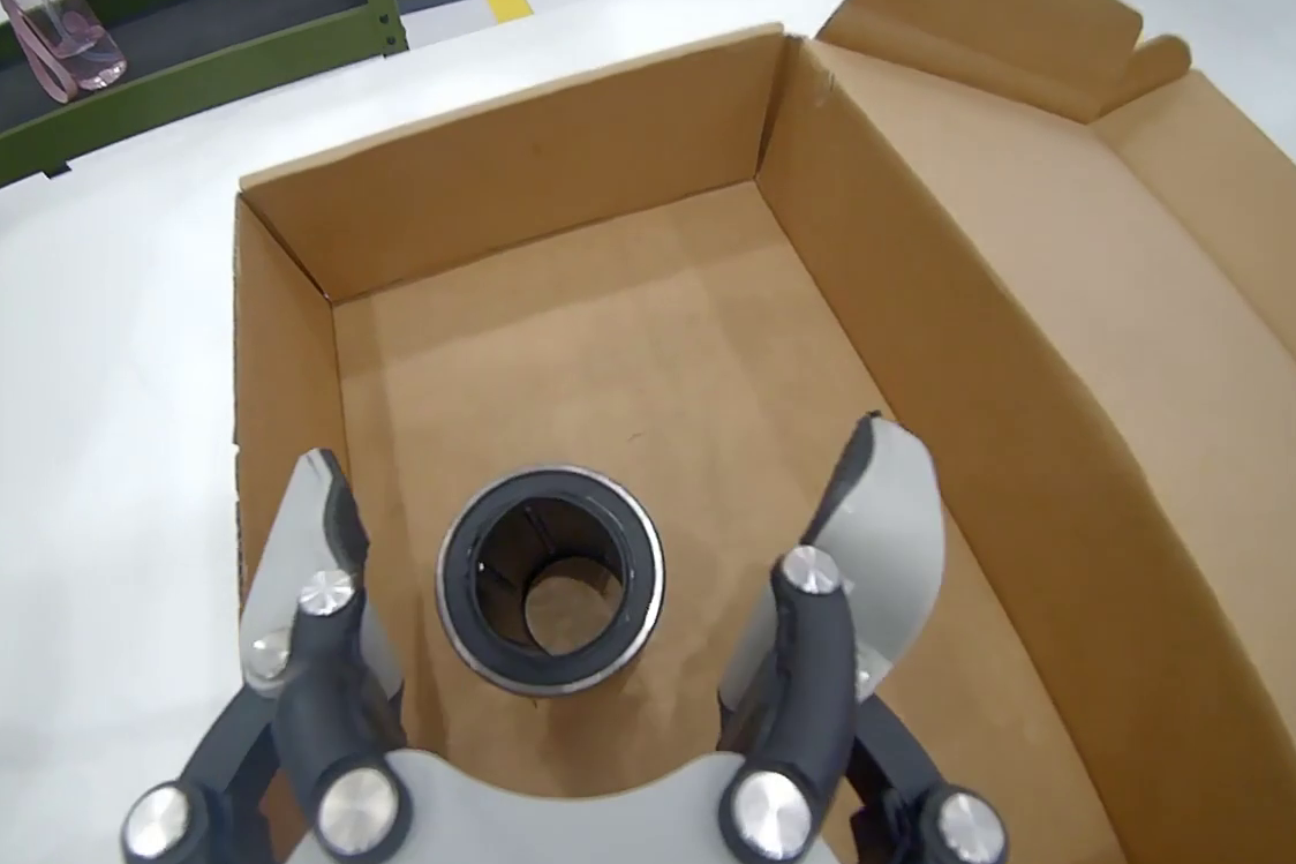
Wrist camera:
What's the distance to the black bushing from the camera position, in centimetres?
11.8
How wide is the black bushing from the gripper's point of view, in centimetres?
4.9
